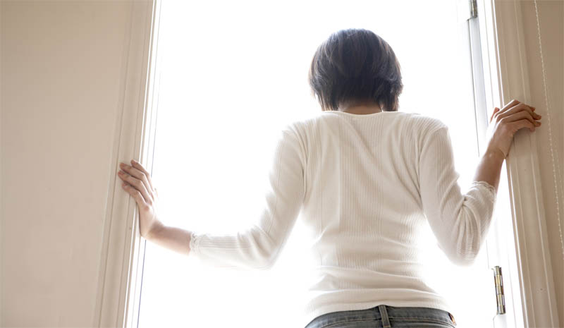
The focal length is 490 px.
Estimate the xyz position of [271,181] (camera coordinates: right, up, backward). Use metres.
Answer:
(-0.03, -0.04, -1.18)

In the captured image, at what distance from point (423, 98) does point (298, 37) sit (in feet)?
1.42

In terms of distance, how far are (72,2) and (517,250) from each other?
54.7 inches

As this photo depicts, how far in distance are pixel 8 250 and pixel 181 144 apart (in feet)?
1.74

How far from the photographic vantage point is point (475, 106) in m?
1.43

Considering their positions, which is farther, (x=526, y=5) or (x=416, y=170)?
(x=526, y=5)

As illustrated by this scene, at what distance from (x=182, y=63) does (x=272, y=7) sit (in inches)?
13.6

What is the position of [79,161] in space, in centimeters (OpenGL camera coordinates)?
(-54, 1, -133)

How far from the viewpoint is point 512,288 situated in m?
1.22

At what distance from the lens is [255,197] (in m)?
1.44

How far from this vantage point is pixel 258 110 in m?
1.50

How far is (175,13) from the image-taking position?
1548mm

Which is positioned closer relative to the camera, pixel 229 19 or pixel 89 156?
pixel 89 156

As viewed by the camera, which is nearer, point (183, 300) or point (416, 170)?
point (416, 170)

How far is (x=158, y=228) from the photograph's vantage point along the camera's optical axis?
1270 mm

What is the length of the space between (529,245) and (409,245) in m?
0.34

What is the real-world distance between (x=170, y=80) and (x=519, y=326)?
116 centimetres

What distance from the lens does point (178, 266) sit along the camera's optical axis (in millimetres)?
1393

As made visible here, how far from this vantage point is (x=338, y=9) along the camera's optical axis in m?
1.59

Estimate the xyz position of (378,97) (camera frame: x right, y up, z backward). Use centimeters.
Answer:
(25, 17, -127)

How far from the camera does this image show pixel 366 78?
1.26 metres
